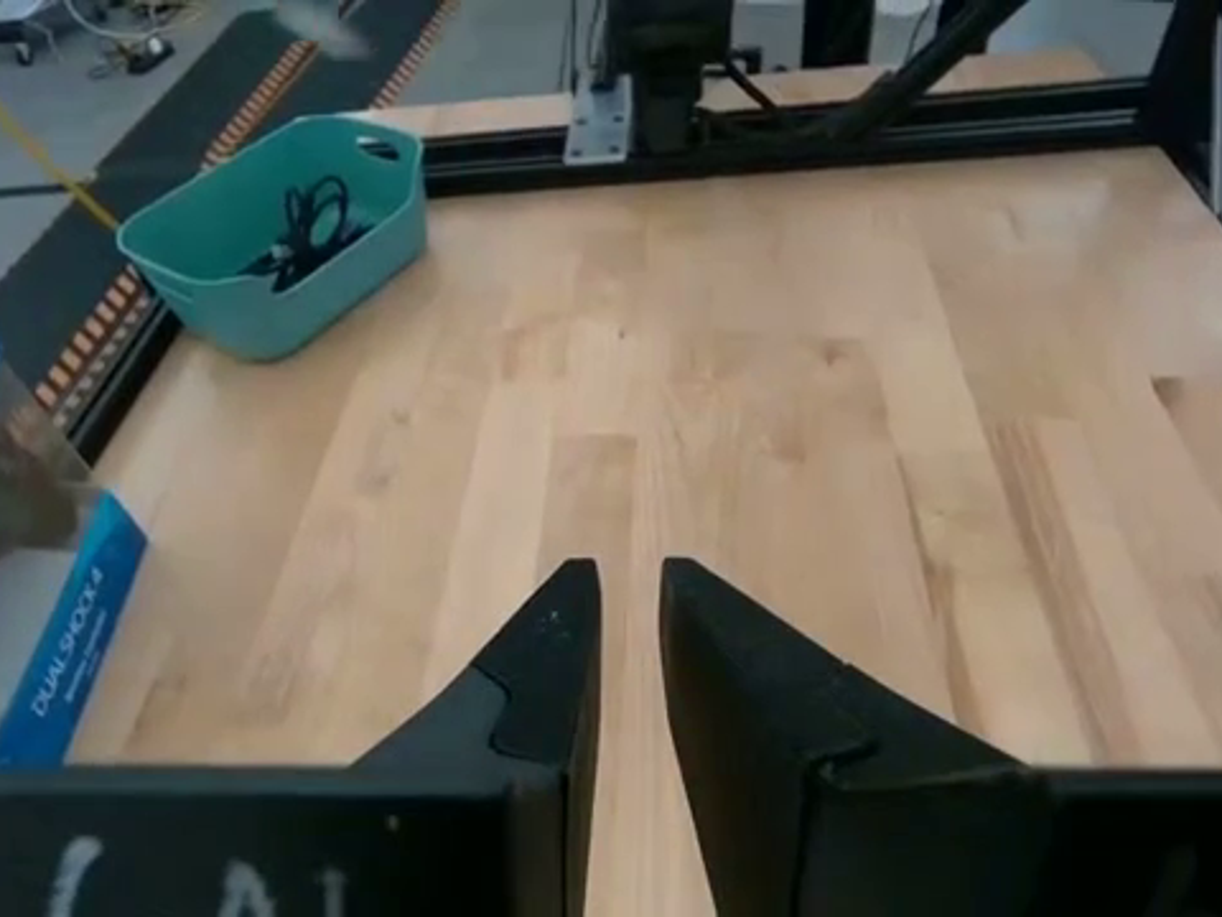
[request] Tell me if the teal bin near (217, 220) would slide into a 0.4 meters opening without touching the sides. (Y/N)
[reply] Y
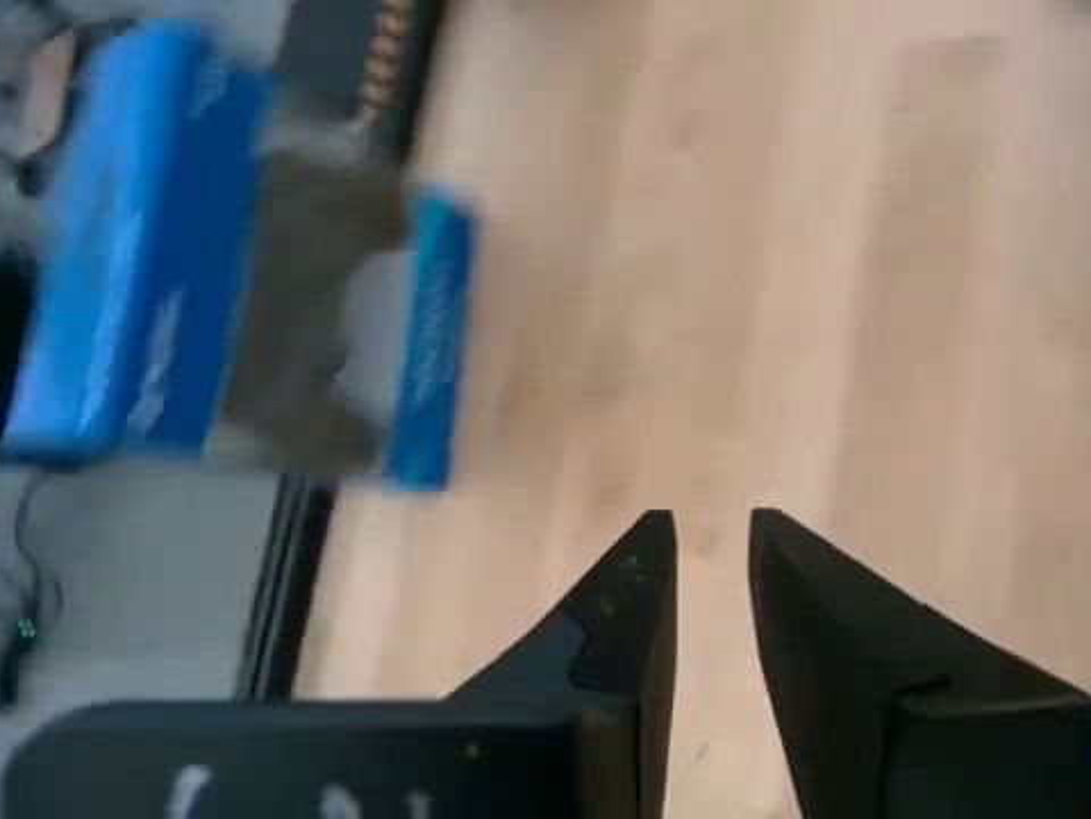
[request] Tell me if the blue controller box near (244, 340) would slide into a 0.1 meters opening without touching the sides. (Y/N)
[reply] N
